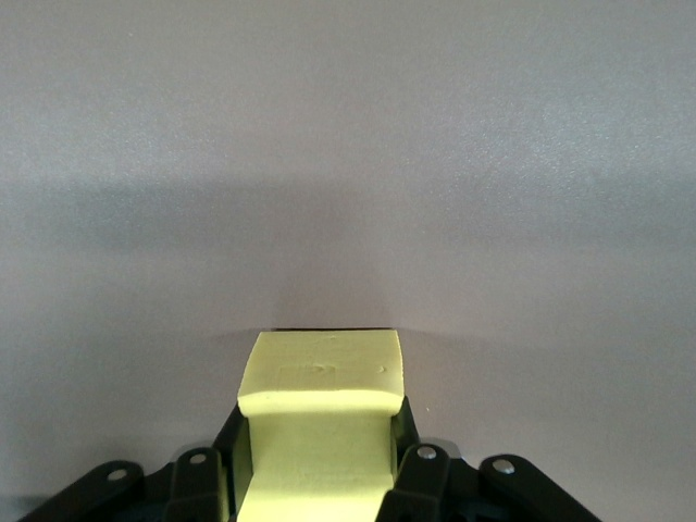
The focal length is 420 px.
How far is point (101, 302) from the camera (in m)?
0.201
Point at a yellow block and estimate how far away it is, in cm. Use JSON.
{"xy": [320, 397], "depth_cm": 13.5}
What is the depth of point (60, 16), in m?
0.176
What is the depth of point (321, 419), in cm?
13.6
